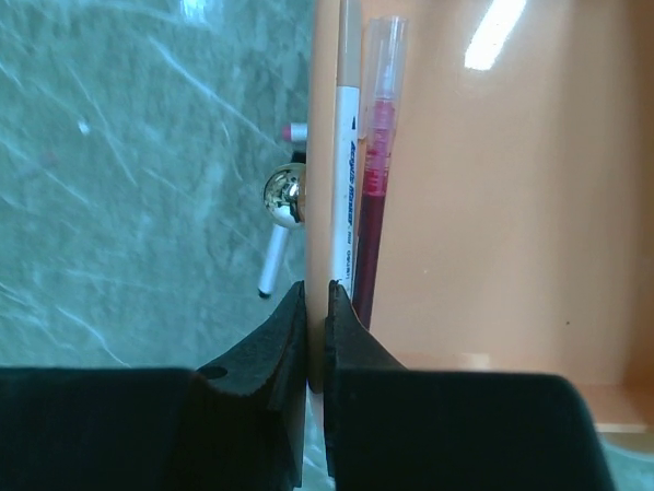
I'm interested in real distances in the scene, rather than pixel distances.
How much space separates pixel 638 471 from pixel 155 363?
1.662 ft

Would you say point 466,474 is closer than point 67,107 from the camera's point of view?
Yes

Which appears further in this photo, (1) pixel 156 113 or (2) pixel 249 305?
(2) pixel 249 305

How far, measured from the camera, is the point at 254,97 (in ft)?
1.060

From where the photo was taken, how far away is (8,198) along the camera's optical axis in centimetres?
33.0

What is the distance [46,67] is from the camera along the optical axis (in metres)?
0.307

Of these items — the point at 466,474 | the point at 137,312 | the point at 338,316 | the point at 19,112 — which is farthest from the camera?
the point at 137,312

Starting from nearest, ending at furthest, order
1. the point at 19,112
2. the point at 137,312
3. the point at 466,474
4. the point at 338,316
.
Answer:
the point at 466,474
the point at 338,316
the point at 19,112
the point at 137,312

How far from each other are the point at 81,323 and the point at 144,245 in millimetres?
89

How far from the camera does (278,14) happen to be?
309 mm

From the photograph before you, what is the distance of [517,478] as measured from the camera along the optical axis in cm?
2.9

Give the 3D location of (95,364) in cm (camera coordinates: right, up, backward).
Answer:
(-19.9, -10.3, -37.3)

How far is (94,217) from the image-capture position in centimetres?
33.8

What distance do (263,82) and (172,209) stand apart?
4.77 inches

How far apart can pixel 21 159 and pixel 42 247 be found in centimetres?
6.9

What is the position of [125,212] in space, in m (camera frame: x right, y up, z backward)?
(-0.159, 0.026, -0.339)

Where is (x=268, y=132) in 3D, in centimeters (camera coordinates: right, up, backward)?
(-4.5, 8.7, -33.1)

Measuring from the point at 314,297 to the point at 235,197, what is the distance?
23.4 centimetres

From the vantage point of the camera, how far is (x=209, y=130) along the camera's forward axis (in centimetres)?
32.7

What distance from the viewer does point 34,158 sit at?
0.323 meters

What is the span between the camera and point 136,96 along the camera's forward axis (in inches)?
12.46

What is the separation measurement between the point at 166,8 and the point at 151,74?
0.047 m

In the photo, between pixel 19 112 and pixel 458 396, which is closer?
pixel 458 396
